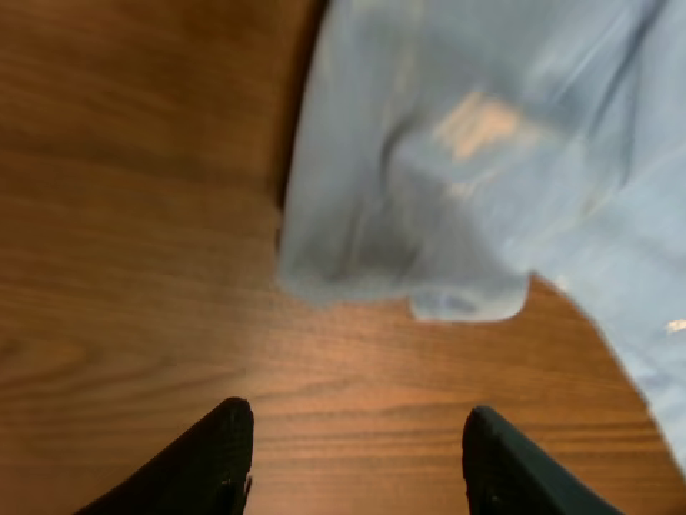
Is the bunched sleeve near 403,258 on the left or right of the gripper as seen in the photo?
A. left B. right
B. right
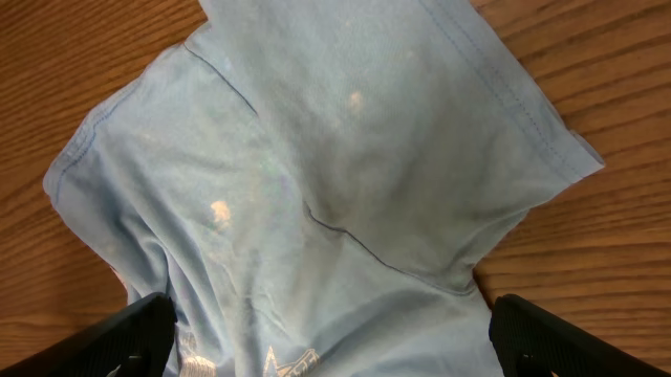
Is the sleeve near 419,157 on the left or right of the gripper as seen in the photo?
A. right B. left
A. right
